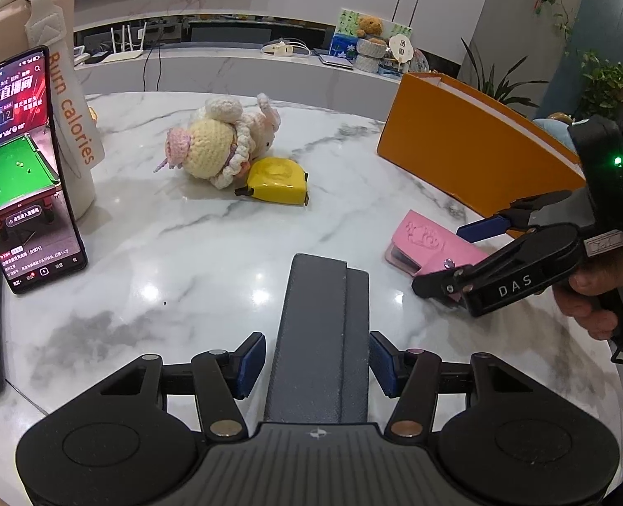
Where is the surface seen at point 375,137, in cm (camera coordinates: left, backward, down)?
(-9.5, -43.1, -17.3)

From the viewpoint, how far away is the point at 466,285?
6.89 inches

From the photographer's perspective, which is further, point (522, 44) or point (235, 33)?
point (235, 33)

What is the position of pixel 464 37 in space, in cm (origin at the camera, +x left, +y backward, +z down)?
(-85.7, -127.6, -124.4)

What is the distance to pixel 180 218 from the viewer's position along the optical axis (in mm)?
239

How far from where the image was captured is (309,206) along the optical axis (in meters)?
0.28

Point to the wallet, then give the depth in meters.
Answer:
(423, 245), 0.241 meters

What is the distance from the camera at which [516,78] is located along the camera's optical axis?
1.44m

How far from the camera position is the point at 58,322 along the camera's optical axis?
151 millimetres

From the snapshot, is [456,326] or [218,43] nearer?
[456,326]

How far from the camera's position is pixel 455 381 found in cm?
8.6

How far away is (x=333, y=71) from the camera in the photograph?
47.88 inches

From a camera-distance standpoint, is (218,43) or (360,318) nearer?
(360,318)

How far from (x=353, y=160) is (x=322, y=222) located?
134mm

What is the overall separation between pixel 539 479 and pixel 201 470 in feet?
0.21

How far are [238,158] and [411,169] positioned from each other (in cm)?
22.5

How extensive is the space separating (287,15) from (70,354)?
1616 millimetres

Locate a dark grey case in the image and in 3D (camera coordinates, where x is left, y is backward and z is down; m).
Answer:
(323, 336), at (-0.004, -0.099, 0.027)

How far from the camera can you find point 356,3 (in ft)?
3.79
